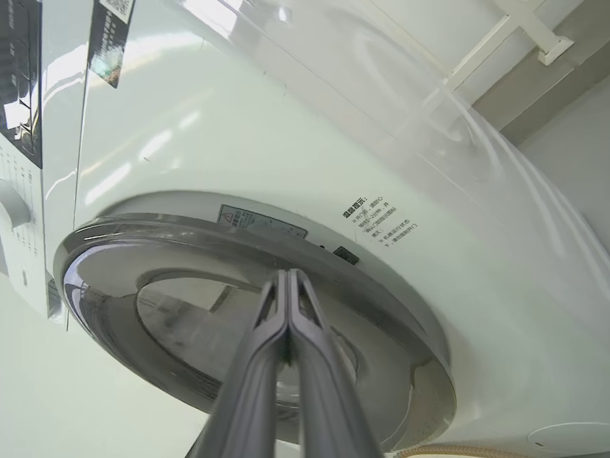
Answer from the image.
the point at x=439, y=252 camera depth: 7.7 inches
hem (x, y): hem not found
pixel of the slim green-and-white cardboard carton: not in the image
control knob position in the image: x=4, y=203
